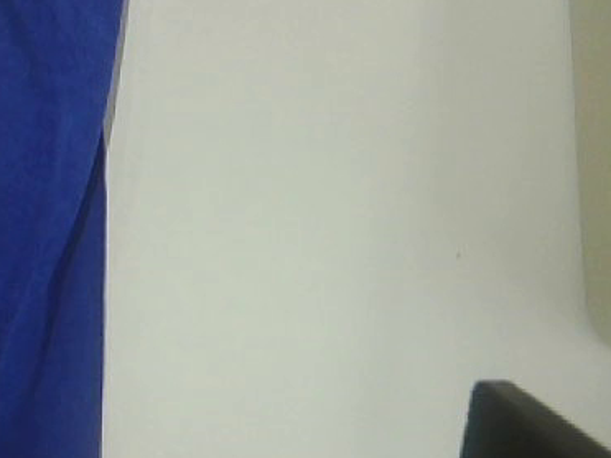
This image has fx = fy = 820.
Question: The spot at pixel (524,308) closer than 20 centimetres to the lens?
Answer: no

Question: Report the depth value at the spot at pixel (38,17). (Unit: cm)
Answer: around 45 centimetres

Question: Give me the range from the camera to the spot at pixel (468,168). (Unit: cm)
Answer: around 48 centimetres

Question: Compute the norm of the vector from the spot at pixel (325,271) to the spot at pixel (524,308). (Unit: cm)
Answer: around 11 centimetres

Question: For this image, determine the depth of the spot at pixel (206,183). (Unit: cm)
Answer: around 46 centimetres

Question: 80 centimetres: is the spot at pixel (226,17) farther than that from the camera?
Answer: no

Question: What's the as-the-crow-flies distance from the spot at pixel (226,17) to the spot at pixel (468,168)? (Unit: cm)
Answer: around 16 centimetres

